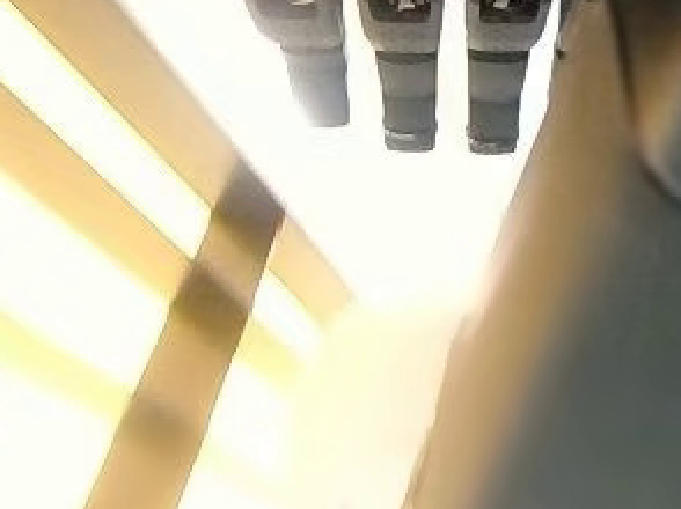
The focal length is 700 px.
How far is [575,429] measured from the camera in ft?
0.216

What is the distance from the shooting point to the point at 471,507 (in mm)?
81

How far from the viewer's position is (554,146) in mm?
60

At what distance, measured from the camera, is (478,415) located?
77 mm

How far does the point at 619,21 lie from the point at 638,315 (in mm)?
24

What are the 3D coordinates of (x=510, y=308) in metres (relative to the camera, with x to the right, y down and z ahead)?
(0.017, 0.005, 0.068)

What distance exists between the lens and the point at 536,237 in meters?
0.063

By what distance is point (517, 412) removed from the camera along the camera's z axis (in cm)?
6.9

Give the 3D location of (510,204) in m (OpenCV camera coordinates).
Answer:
(0.017, -0.005, 0.071)

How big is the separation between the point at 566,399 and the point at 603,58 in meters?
0.031

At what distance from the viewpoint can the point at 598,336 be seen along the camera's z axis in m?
0.059

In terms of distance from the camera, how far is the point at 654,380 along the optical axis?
0.193ft

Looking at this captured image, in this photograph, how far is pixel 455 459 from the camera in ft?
0.274

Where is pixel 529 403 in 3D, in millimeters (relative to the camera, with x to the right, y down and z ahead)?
(18, 14, 68)
